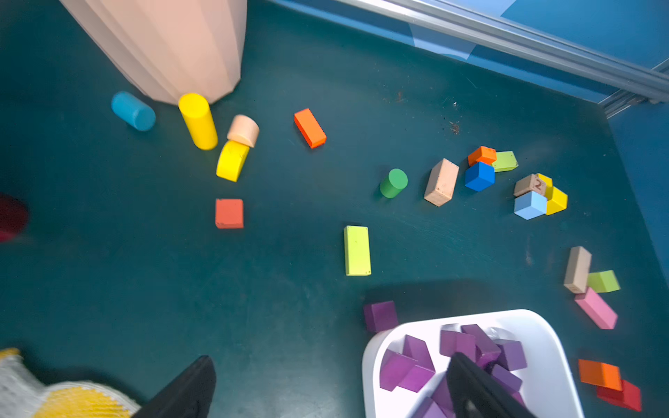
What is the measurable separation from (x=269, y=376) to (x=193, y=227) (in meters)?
0.179

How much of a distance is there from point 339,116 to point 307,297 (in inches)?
10.33

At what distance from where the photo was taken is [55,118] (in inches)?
10.67

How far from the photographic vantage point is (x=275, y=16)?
1.291 ft

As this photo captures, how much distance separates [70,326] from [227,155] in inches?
8.74

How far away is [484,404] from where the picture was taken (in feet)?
0.232

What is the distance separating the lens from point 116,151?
10.91 inches

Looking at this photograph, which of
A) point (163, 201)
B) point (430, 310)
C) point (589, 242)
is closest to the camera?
point (163, 201)

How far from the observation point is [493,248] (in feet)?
1.221

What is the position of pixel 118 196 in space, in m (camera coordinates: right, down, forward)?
(-0.239, -0.032, 0.265)

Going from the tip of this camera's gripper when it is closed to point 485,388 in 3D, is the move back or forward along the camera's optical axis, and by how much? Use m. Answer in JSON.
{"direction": "back", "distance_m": 0.022}

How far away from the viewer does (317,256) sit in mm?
302

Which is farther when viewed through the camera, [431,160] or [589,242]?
[589,242]

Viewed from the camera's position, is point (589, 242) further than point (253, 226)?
Yes

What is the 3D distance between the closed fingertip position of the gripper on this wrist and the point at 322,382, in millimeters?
204

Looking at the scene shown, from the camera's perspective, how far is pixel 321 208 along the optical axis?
32.1 cm

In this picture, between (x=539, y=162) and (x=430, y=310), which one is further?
(x=539, y=162)

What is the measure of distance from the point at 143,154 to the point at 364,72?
35.5cm

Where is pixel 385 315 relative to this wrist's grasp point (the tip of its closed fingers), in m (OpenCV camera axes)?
(0.064, 0.047, 0.179)

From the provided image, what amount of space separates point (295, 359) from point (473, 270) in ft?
0.918

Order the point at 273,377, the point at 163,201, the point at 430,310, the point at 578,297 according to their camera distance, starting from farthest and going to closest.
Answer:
the point at 578,297, the point at 430,310, the point at 163,201, the point at 273,377

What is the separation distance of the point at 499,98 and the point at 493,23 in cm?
13.6

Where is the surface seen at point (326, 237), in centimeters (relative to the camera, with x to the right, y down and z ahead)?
(-0.5, 1.4, 31.1)

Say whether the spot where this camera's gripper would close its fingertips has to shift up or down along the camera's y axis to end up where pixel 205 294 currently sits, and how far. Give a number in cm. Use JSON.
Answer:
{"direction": "down", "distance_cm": 2.1}

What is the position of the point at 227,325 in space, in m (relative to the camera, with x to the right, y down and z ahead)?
(-0.113, 0.102, 0.257)

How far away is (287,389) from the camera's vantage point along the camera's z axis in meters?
0.254

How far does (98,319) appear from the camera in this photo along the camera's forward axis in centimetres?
23.2
